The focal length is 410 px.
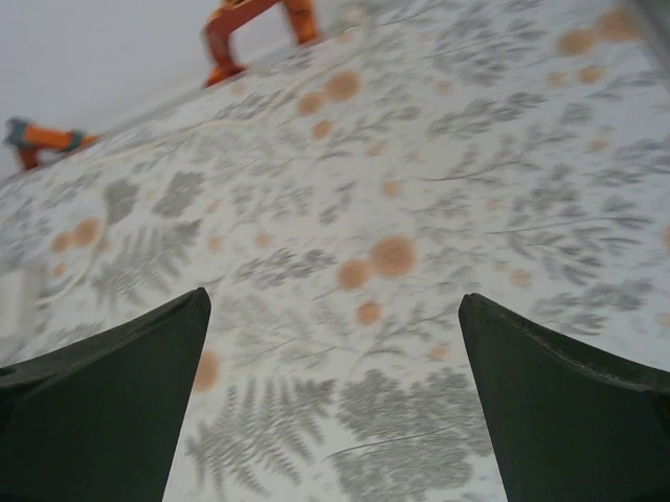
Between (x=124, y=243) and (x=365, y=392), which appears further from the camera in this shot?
(x=124, y=243)

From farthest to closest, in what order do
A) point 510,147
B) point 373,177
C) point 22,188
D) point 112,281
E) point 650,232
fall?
point 22,188, point 112,281, point 373,177, point 510,147, point 650,232

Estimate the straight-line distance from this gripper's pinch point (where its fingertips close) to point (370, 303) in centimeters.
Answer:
22.1

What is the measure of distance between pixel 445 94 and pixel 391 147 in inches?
2.94

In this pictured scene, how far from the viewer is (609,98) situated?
35.0 cm

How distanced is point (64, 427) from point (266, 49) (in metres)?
0.522

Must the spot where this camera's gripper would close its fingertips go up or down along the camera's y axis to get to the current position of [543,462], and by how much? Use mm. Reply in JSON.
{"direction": "down", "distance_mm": 28}

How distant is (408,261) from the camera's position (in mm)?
366

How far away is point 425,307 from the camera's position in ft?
1.147

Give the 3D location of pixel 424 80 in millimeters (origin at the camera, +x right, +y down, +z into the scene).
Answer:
(88, -172, 415)

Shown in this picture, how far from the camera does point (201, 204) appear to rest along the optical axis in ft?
1.516

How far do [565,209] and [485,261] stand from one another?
0.254 ft

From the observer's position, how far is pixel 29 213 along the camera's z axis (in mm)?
556

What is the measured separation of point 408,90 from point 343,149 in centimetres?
8.8

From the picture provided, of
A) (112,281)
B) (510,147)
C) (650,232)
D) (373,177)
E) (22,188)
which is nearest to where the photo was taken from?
(650,232)

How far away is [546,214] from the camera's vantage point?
1.114ft

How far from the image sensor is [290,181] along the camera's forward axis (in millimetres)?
432

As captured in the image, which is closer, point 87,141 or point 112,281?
point 112,281

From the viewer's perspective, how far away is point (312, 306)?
38.3 cm

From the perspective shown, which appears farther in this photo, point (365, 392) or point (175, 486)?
point (175, 486)

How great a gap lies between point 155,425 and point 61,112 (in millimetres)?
579

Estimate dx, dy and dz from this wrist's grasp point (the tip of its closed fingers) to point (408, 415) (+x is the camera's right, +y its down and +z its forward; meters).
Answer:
(0.059, 0.115, 0.180)

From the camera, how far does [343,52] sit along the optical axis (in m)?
0.459

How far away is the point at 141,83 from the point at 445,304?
46.2 centimetres

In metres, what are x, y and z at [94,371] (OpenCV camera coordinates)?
(-0.048, 0.024, 0.081)

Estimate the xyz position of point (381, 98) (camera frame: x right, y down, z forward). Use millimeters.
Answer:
(46, -156, 425)

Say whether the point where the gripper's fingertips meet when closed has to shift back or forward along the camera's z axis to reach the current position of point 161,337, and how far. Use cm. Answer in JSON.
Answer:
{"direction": "back", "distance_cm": 3.8}
